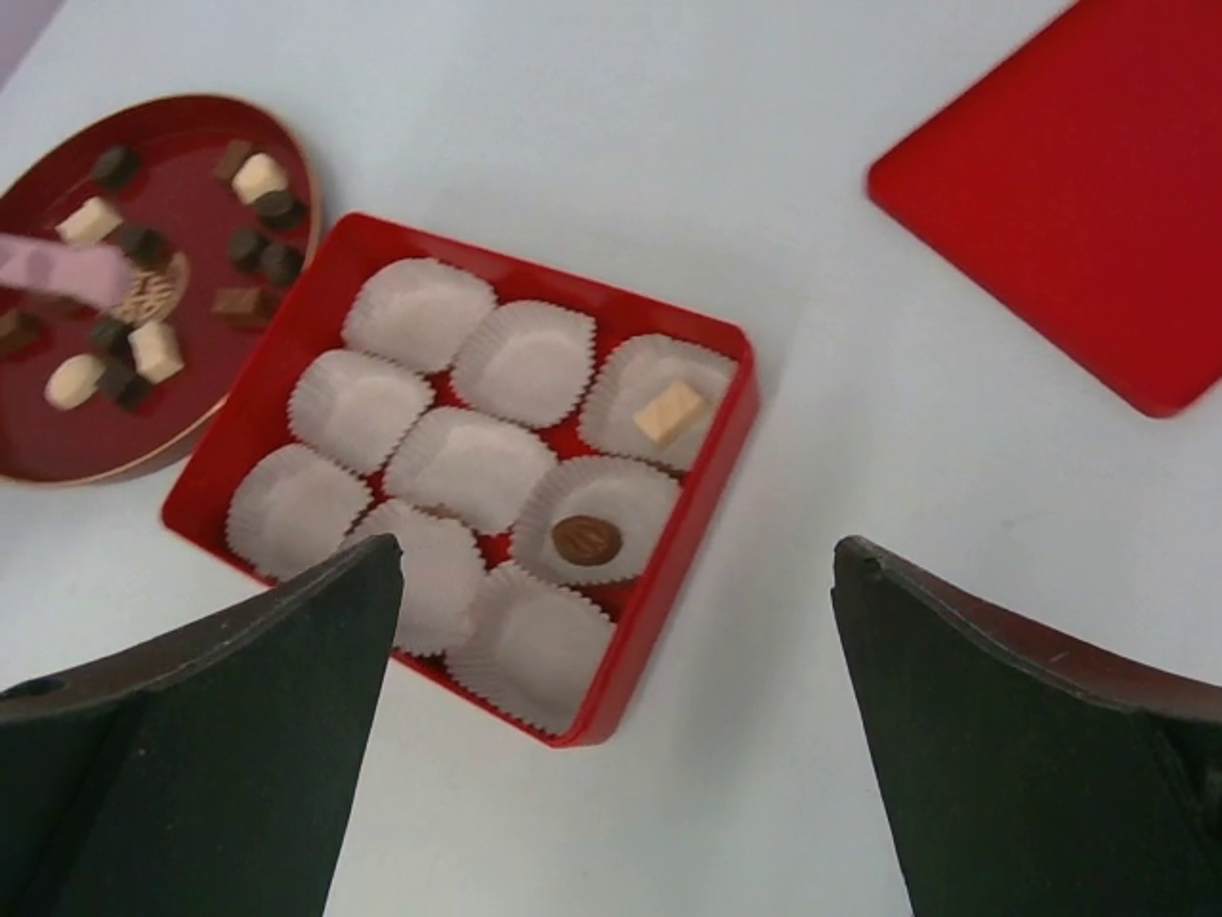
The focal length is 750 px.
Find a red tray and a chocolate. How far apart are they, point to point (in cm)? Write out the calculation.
Red tray: at (1062, 182), depth ≈ 38.6 cm
Chocolate: at (587, 539), depth ≈ 36.8 cm
Difference across the image ≈ 30.8 cm
Depth difference = 38.6 − 36.8 = 1.8 cm
Straight-line distance = √(difference across the image² + depth difference²) = √(30.8² + 1.8²) = 30.9 cm
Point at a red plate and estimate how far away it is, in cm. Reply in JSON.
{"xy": [180, 134], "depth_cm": 55.8}
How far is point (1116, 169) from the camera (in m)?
0.38
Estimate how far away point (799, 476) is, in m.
0.37
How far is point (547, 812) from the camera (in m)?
0.34
